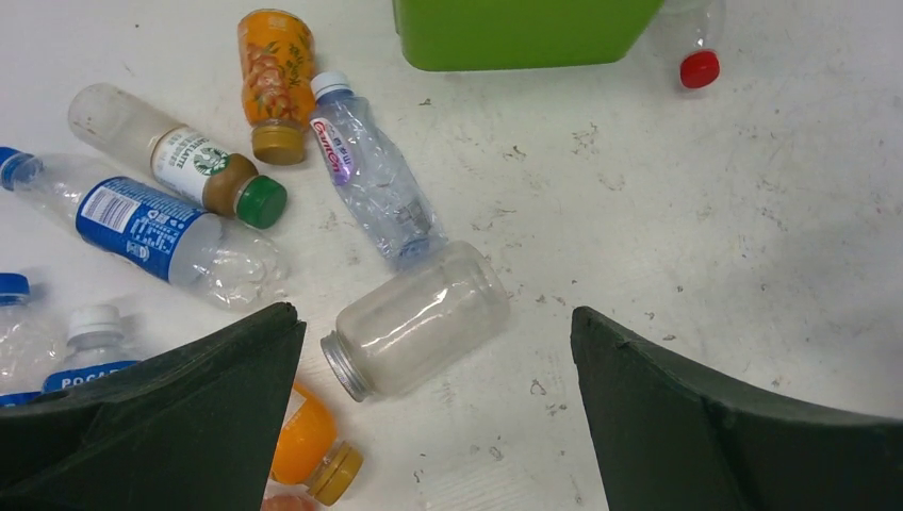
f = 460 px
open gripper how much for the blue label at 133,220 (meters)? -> 0.053
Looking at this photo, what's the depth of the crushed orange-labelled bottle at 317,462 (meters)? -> 0.304
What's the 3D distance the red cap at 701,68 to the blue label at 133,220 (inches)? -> 18.9
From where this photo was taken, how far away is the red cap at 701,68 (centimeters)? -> 40.8
